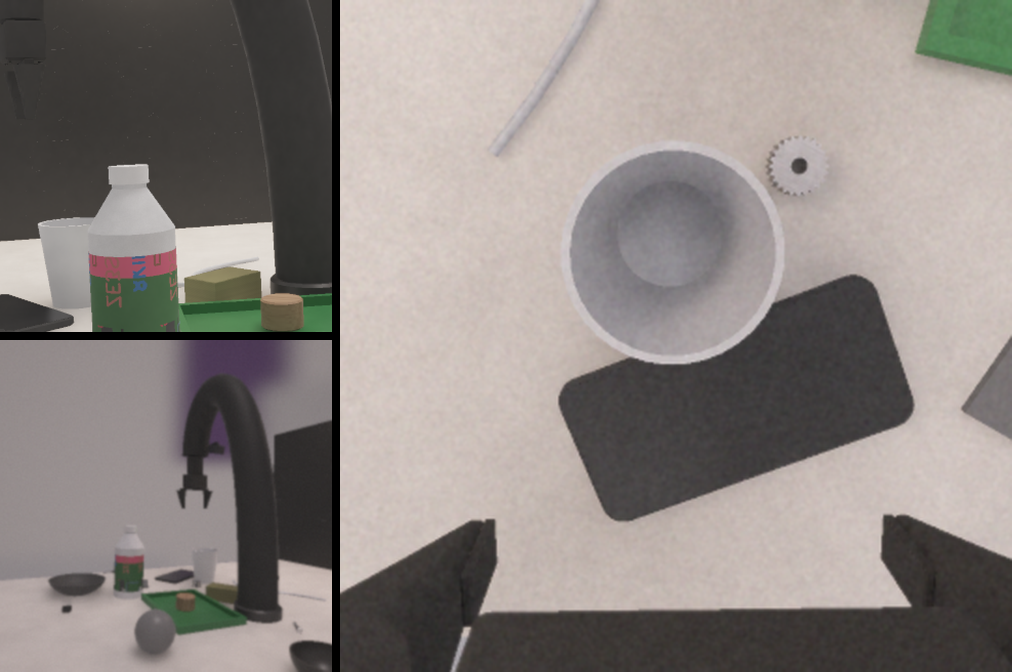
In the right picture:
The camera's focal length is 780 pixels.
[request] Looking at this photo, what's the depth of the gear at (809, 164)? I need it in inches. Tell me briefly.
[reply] Roughly 12.8 in.
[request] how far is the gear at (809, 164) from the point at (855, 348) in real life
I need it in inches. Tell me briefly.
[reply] Around 3.3 in, point to point.
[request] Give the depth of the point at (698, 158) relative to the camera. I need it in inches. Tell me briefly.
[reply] Roughly 10.2 in from the viewpoint.
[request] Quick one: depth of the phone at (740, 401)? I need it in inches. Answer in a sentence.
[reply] It's 13.9 in away.
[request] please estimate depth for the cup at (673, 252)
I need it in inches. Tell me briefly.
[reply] About 13.5 in.
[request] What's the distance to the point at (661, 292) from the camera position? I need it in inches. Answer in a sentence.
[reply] That's 13.3 in.
